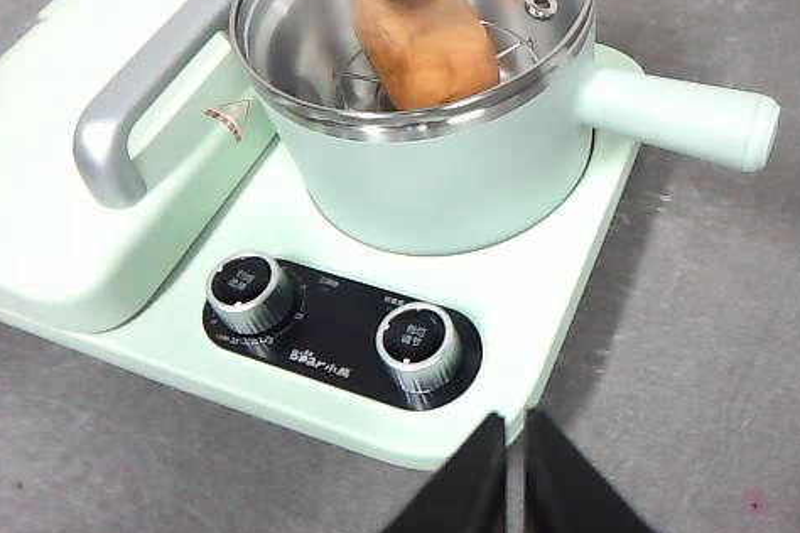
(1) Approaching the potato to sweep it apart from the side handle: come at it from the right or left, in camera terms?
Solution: right
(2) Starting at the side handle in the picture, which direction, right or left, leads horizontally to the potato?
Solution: left
